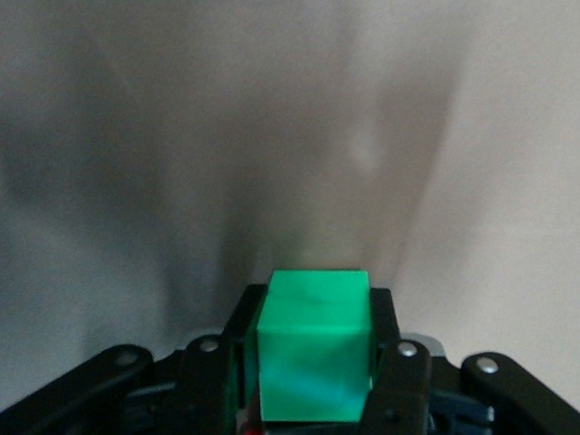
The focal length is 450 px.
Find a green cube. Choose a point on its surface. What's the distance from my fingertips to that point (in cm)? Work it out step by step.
Where the fingertips would meet: at (314, 333), depth ≈ 16.4 cm
Green cube: at (314, 321), depth ≈ 12.9 cm
Forward = object depth - fingertip depth = 12.9 - 16.4 = -3.5 cm
Right of the fingertips ≈ 0.2 cm
Down from the fingertips ≈ -1.7 cm
Total distance = √(forward² + right² + down²) = √((-3.5)² + 0.2² + (-1.7)²) = 3.9 cm
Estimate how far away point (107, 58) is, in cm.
12.5
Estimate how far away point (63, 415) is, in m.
0.091
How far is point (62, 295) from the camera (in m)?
0.155
